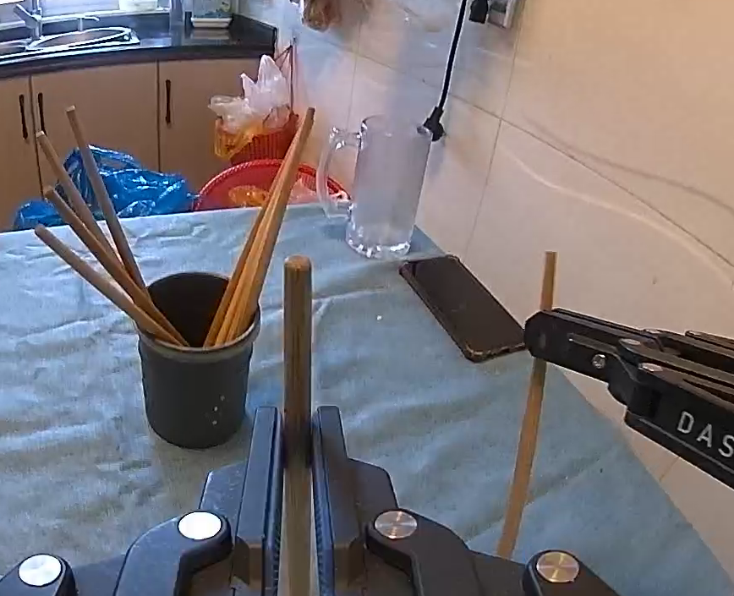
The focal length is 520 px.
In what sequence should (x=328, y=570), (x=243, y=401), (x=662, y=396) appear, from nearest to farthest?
(x=328, y=570) < (x=662, y=396) < (x=243, y=401)

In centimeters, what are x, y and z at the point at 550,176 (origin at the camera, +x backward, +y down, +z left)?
(-63.3, -15.5, -24.1)

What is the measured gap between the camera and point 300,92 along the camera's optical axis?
4.163 ft

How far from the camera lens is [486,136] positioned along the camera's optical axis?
72.2cm

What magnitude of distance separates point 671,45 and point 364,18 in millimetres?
671

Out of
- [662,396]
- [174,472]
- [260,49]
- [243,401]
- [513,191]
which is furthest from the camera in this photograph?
[260,49]

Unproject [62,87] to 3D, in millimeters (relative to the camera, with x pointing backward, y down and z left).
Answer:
(-1151, -577, 809)

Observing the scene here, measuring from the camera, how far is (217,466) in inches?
13.34

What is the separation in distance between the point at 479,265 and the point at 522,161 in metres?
0.183

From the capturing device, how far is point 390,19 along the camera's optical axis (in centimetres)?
86.6

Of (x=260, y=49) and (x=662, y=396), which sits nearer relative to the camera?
(x=662, y=396)

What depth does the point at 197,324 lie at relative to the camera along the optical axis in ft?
1.157

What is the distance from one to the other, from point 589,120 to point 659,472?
42.3 cm

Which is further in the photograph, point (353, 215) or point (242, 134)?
point (242, 134)

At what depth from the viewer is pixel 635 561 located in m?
0.319

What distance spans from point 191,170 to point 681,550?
1519mm

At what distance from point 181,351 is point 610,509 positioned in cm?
34.3

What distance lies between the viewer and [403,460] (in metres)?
0.376

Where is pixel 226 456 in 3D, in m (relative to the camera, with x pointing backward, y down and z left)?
(-0.348, 0.113, 0.098)

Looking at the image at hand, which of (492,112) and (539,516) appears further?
(492,112)

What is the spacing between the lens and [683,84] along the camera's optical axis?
43.5 centimetres

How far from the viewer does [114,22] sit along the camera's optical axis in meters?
1.524

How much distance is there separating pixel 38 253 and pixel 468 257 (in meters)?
0.613
